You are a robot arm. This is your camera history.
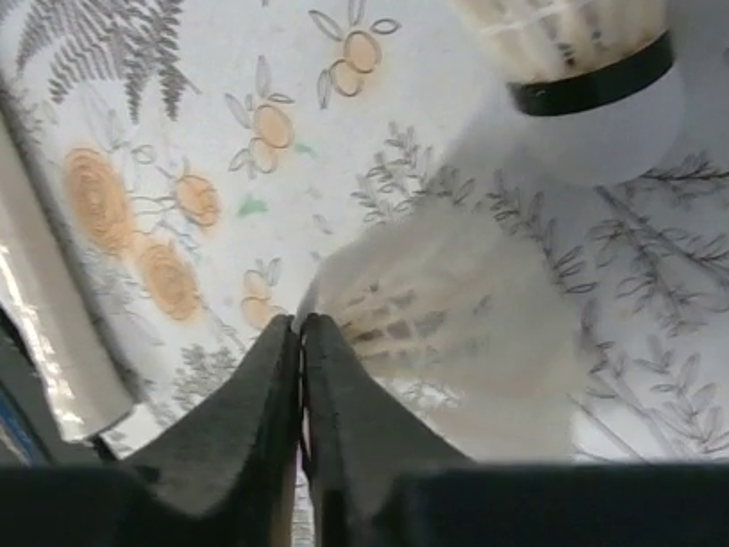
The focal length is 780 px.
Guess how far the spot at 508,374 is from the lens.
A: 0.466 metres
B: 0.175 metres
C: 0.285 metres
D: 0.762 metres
B
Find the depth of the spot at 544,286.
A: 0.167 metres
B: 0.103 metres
A
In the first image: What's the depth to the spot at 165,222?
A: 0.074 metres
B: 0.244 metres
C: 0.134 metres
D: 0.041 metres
B
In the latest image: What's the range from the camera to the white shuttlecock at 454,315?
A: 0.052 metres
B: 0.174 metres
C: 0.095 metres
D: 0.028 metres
B
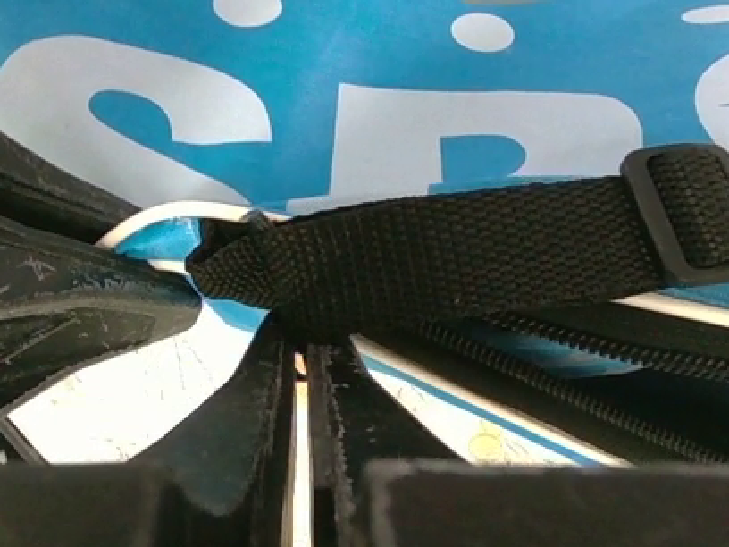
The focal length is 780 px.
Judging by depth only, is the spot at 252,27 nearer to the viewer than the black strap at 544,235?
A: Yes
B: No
B
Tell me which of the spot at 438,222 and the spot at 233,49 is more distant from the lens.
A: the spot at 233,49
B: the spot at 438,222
A
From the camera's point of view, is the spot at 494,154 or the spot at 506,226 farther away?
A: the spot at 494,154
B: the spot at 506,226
A
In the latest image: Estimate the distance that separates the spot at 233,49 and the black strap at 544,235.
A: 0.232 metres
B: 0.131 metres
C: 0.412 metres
B
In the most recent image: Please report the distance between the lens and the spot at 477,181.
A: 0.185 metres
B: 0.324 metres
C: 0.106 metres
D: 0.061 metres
A
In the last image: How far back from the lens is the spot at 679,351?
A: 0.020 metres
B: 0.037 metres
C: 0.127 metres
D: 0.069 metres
C
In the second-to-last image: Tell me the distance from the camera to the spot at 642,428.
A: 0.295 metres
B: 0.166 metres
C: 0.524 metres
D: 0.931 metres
B
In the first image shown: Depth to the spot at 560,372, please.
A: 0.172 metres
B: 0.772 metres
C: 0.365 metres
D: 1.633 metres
A
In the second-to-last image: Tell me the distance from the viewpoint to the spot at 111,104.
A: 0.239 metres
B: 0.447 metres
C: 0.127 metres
A
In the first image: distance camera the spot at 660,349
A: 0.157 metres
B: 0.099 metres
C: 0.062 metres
A
